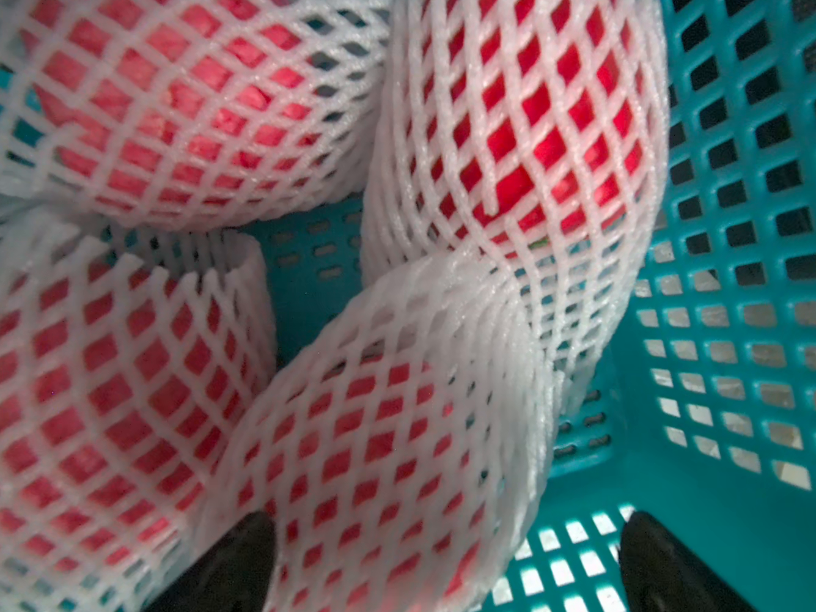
Prompt: Say how far the tool tip is from the teal basket at pixel [815, 406]. A rough figure will do.
Response: Around 95 millimeters.

